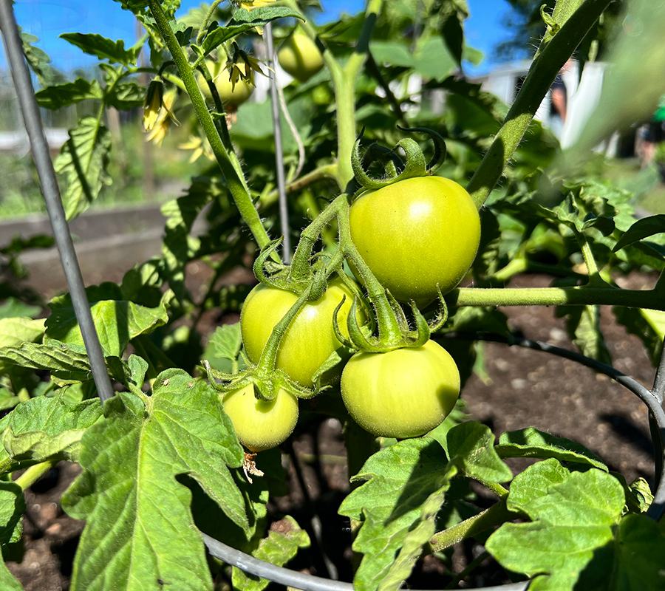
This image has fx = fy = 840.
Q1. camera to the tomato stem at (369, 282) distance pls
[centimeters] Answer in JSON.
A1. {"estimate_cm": 40.9}

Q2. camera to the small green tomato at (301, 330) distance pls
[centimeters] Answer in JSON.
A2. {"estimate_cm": 41.8}

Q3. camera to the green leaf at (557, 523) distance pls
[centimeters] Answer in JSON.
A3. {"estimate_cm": 36.4}

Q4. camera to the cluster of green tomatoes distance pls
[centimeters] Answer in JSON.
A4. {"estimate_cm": 40.9}

